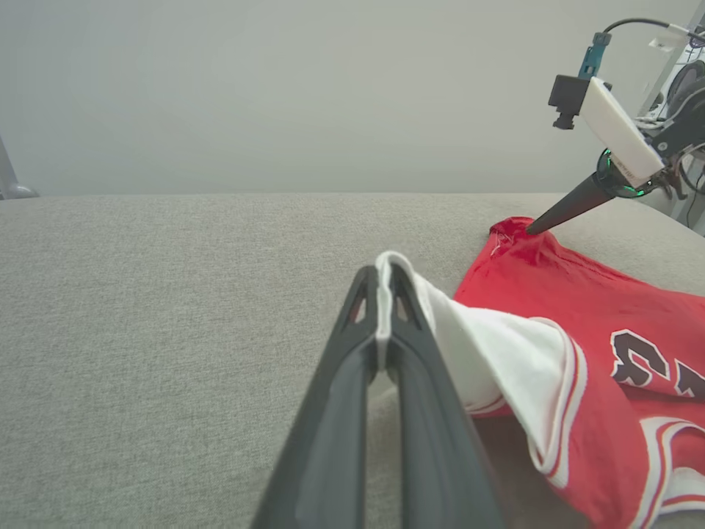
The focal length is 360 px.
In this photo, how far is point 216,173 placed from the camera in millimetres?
626

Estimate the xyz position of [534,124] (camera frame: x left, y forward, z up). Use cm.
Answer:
(-37.4, 70.5, 28.8)

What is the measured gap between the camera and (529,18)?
56.6 cm

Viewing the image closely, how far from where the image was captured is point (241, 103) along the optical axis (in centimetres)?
56.1

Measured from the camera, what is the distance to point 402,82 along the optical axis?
1.945ft

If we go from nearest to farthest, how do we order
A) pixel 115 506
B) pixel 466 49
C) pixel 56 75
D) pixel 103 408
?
pixel 115 506 < pixel 103 408 < pixel 56 75 < pixel 466 49

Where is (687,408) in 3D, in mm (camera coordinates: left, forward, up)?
(-240, 240, -103)

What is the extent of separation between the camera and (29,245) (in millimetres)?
293

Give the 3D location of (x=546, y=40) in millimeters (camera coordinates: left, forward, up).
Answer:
(-341, 594, 397)

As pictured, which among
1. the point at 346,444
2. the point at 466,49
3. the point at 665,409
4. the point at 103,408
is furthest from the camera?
the point at 466,49

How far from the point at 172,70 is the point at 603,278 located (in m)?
0.618

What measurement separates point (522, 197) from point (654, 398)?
0.360m

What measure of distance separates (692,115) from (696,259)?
323mm

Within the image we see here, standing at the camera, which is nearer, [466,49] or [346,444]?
[346,444]

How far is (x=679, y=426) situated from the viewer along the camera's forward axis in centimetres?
21.6

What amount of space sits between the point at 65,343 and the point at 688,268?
0.640 m

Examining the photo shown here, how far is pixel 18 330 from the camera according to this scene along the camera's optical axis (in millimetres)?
229

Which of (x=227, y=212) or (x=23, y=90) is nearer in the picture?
(x=227, y=212)

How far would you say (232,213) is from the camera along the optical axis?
14.59 inches

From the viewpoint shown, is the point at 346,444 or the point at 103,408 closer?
the point at 346,444

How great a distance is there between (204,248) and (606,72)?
2.632 feet

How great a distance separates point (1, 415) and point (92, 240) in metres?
0.158

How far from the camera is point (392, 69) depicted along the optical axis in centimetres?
57.5
